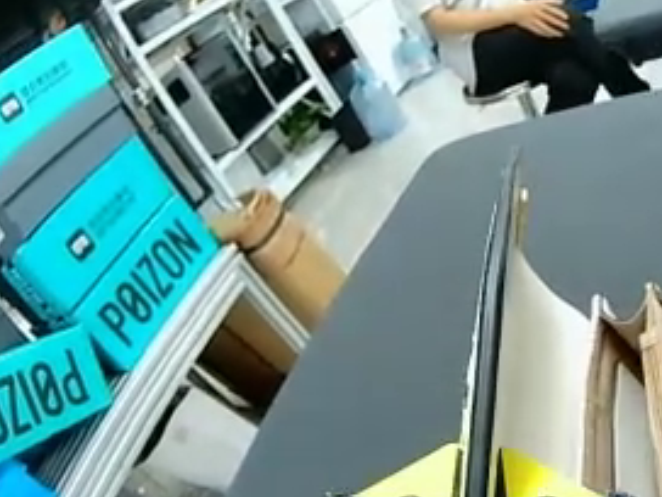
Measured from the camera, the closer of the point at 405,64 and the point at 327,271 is the point at 327,271.
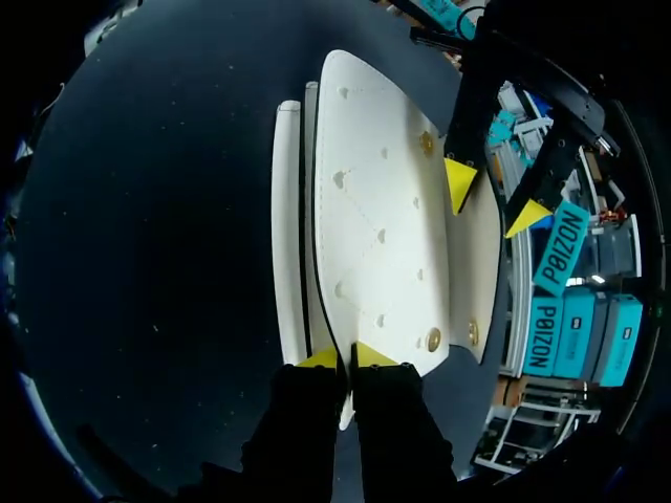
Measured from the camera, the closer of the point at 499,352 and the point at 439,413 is the point at 439,413.
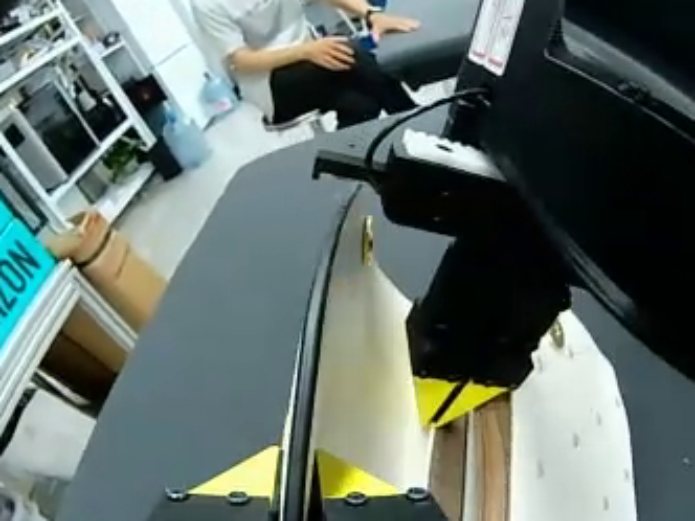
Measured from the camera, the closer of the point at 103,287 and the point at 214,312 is the point at 214,312.
